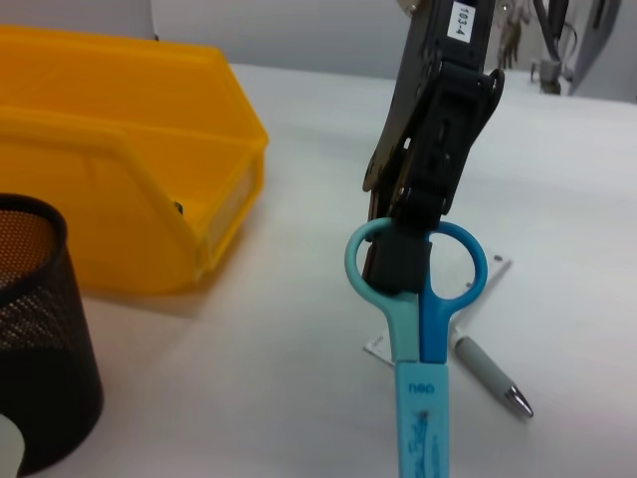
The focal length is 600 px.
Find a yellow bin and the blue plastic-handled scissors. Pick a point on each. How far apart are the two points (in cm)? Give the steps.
Yellow bin: at (113, 112), depth ≈ 45.0 cm
Blue plastic-handled scissors: at (419, 318), depth ≈ 23.4 cm
Difference across the image ≈ 22.5 cm
Depth difference = 45.0 - 23.4 = 21.6 cm
Total distance = sqrt(difference across the image^2 + depth difference^2) = sqrt(22.5^2 + 21.6^2) = 31.2 cm
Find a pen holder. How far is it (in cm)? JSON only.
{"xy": [52, 397], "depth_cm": 27.5}
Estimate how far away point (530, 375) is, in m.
0.346
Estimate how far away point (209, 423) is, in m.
0.311
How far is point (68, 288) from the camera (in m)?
0.266
